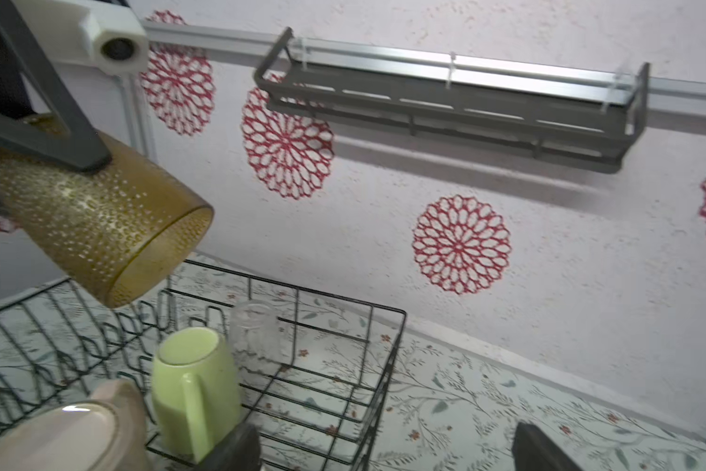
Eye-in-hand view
Query: In the camera's view, which direction should the gripper travel to reach the yellow-green mug at (195, 384), right or left?
Result: left
Query: If the gripper must move away from the yellow-green mug at (195, 384), should it shift right or left in this view?
Result: right
